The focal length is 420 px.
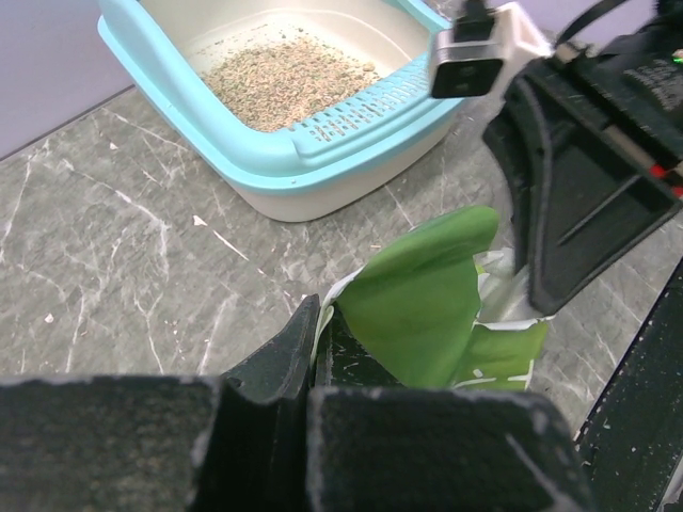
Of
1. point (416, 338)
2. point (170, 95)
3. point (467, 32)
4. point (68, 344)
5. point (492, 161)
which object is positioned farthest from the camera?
point (492, 161)

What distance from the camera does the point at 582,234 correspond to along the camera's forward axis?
20.6 cm

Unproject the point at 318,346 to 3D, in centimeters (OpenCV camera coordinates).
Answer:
(-0.5, 2.1, 10.0)

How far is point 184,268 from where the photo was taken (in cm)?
44.2

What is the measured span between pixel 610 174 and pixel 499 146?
0.068m

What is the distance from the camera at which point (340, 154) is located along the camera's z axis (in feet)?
1.248

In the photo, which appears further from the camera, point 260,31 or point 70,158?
point 260,31

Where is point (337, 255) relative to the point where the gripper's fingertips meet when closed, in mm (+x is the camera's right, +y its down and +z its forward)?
(3, -21, 290)

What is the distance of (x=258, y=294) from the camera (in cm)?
41.9

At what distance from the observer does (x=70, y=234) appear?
1.565 ft

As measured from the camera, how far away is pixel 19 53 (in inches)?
20.86

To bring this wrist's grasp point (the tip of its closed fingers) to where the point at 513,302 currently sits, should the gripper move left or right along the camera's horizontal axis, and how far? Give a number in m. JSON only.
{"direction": "right", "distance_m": 0.088}

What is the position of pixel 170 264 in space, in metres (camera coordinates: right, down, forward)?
(-0.182, 0.006, 0.446)

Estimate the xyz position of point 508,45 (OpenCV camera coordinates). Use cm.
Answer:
(9.6, -12.2, 23.7)

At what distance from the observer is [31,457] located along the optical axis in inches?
1.19

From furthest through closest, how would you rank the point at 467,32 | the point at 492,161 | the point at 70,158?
the point at 70,158
the point at 492,161
the point at 467,32

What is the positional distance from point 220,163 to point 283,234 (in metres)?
0.105

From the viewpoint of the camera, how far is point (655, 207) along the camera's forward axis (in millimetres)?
199

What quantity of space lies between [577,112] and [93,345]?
43.4 cm

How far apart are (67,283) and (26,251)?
0.078 m

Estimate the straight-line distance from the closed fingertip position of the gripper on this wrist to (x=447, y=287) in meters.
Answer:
0.048

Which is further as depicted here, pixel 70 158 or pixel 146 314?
pixel 70 158

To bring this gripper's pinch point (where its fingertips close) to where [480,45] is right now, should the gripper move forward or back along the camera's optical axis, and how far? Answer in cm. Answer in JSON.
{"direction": "forward", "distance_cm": 9.5}

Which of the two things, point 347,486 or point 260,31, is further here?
point 260,31

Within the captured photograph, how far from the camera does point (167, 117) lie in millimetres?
436

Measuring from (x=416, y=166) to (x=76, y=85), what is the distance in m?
0.505

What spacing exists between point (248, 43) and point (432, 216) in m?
0.443
